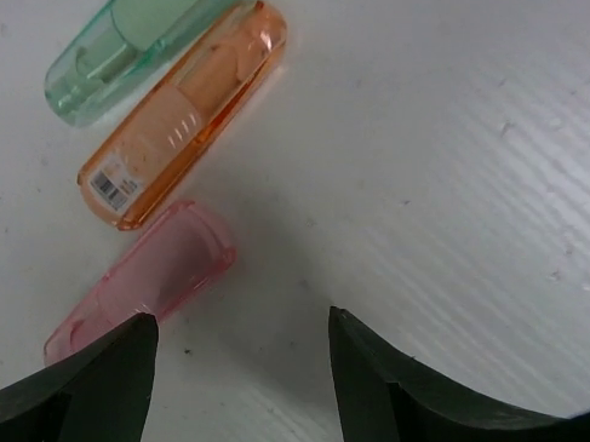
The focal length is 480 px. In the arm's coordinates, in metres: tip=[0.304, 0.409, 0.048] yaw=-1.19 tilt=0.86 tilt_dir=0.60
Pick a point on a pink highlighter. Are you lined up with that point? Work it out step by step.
Pink highlighter: at (185, 250)
Spot straight below the gripper: (252, 315)
Gap right in the image ~ -0.017 m
Gap up in the image ~ 0.022 m
Image right, in the arm's axes = (cos(yaw), sin(yaw)) = (cos(-1.19), sin(-1.19)) = (0.372, -0.928)
Image up, in the arm's axes = (-sin(yaw), cos(yaw)) = (0.928, 0.372)
Move = gap right * image right + gap up * image up = -0.017 * (0.372, -0.928) + 0.022 * (0.928, 0.372) = (0.014, 0.024) m
New position = tip + move = (0.304, 0.409) + (0.014, 0.024) = (0.318, 0.433) m
Length of the move = sqrt(0.014**2 + 0.024**2) = 0.028 m
Lined up (within 0.02 m)? 0.028 >= 0.02, so no
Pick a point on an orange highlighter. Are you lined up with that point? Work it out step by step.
Orange highlighter: at (142, 161)
Spot straight below the gripper: (252, 315)
Gap right in the image ~ -0.031 m
Gap up in the image ~ 0.050 m
Image right, in the arm's axes = (cos(yaw), sin(yaw)) = (cos(-1.19), sin(-1.19)) = (0.372, -0.928)
Image up, in the arm's axes = (-sin(yaw), cos(yaw)) = (0.928, 0.372)
Move = gap right * image right + gap up * image up = -0.031 * (0.372, -0.928) + 0.050 * (0.928, 0.372) = (0.035, 0.047) m
New position = tip + move = (0.304, 0.409) + (0.035, 0.047) = (0.339, 0.456) m
Length of the move = sqrt(0.035**2 + 0.047**2) = 0.059 m
Lined up (within 0.02 m)? 0.059 >= 0.02, so no
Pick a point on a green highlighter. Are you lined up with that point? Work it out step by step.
Green highlighter: at (166, 4)
Spot straight below the gripper: (252, 315)
Gap right in the image ~ -0.020 m
Gap up in the image ~ 0.096 m
Image right, in the arm's axes = (cos(yaw), sin(yaw)) = (cos(-1.19), sin(-1.19)) = (0.372, -0.928)
Image up, in the arm's axes = (-sin(yaw), cos(yaw)) = (0.928, 0.372)
Move = gap right * image right + gap up * image up = -0.020 * (0.372, -0.928) + 0.096 * (0.928, 0.372) = (0.082, 0.054) m
New position = tip + move = (0.304, 0.409) + (0.082, 0.054) = (0.386, 0.463) m
Length of the move = sqrt(0.082**2 + 0.054**2) = 0.098 m
Lined up (within 0.02 m)? 0.098 >= 0.02, so no
